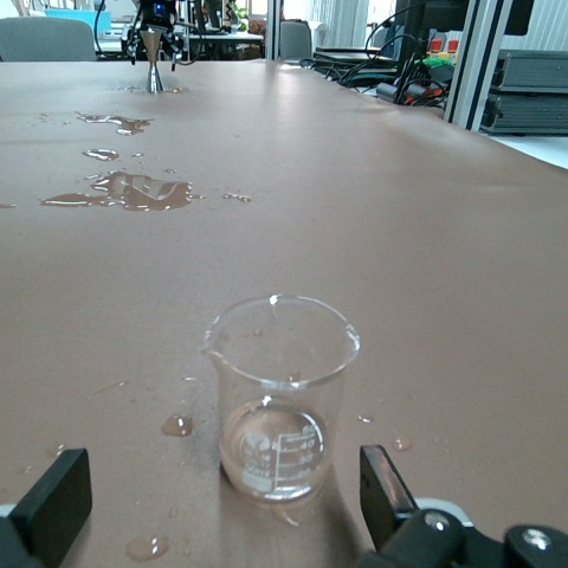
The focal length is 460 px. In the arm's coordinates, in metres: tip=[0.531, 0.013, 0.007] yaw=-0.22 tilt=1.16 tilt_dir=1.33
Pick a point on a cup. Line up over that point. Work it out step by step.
Cup: at (282, 349)
Spot straight below the gripper: (227, 491)
Gap right in the image ≈ 0.026 m
Gap up in the image ≈ 0.086 m
Image right, in the arm's axes = (cos(yaw), sin(yaw)) = (cos(-0.22), sin(-0.22)) = (0.976, -0.218)
Image up, in the arm's axes = (-sin(yaw), cos(yaw)) = (0.218, 0.976)
Move = gap right * image right + gap up * image up = 0.026 * (0.976, -0.218) + 0.086 * (0.218, 0.976) = (0.044, 0.078) m
Goal = tip + move = (0.531, 0.013) + (0.044, 0.078) = (0.575, 0.091) m
Distance to move = sqrt(0.044^2 + 0.078^2) = 0.090 m
Lined up already (within 0.02 m)? 0.090 >= 0.02, so no
